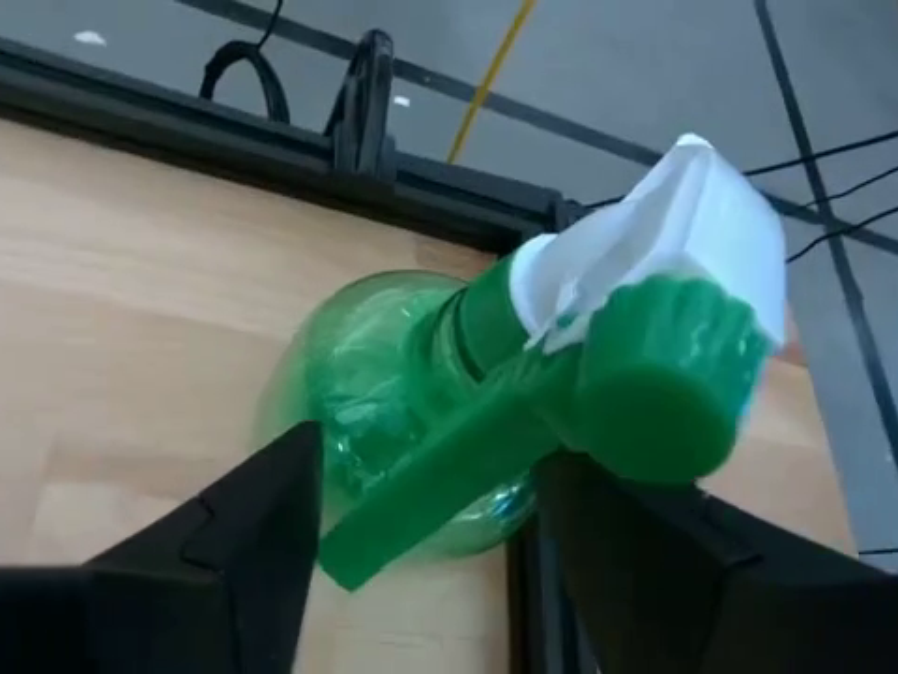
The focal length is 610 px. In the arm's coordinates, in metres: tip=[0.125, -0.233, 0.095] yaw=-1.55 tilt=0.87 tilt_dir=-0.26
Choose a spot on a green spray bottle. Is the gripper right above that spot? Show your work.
Green spray bottle: pixel (592, 354)
Going straight down, the gripper lands at: (429, 445)
Gap right in the image ~ -0.002 m
Gap up in the image ~ -0.004 m
Image right, in the arm's axes = (cos(yaw), sin(yaw)) = (cos(-1.55), sin(-1.55)) = (0.021, -1.000)
Image up, in the arm's axes = (-sin(yaw), cos(yaw)) = (1.000, 0.021)
Move = gap right * image right + gap up * image up = -0.002 * (0.021, -1.000) + (-0.004) * (1.000, 0.021) = (-0.004, 0.002) m
New position = tip + move = (0.125, -0.233) + (-0.004, 0.002) = (0.121, -0.231) m
Length of the move = sqrt((-0.004)**2 + 0.002**2) = 0.004 m
Lined up (within 0.02 m)? 0.004 < 0.02, so yes
